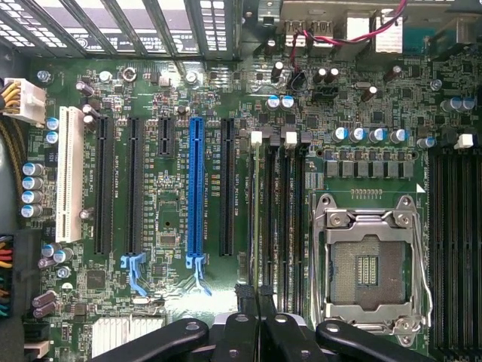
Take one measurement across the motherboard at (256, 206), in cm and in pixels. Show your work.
True size ≈ 28.3 cm
Endpoints: (22, 211), (441, 203)
Size in the image = √((441 − 22)² + (211 − 203)²) = 419 px
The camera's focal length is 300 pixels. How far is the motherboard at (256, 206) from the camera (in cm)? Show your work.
Distance from the camera = focal length × true size / size in the image = 300 × 28.3 / 419 = 20.3 cm
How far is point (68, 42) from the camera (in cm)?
18.4
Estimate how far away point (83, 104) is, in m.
0.20
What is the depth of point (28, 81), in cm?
20.2
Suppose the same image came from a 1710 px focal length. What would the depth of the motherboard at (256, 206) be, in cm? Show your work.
Distance from the camera = focal length × true size / size in the image = 1710 × 28.3 / 419 = 115.5 cm
